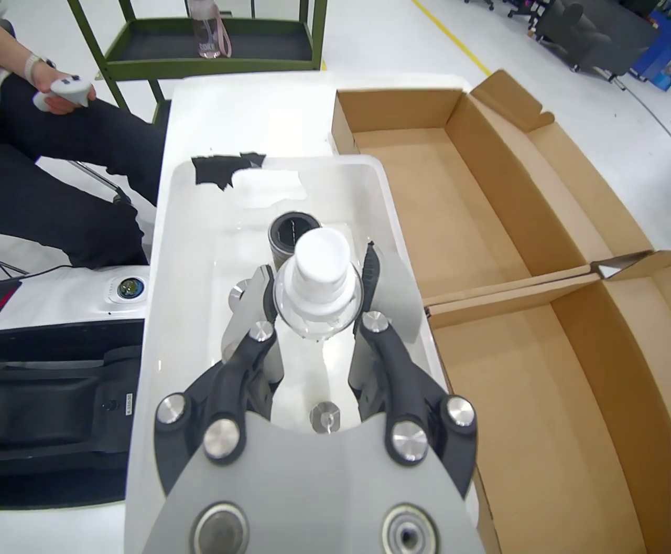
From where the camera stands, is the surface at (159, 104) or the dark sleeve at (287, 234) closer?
dark sleeve at (287, 234)
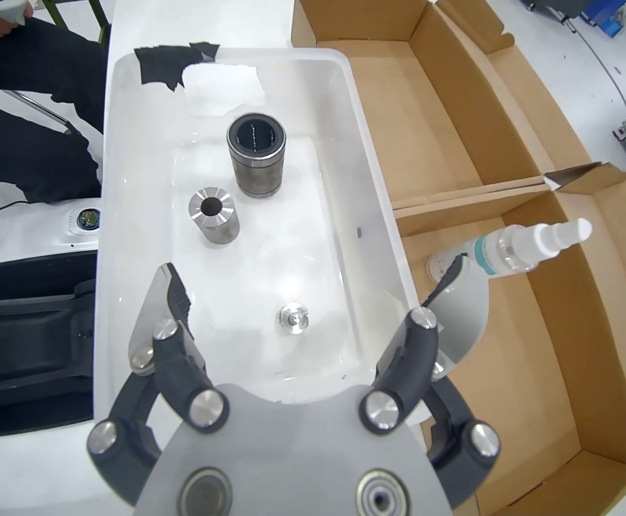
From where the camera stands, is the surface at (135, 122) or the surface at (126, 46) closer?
surface at (135, 122)
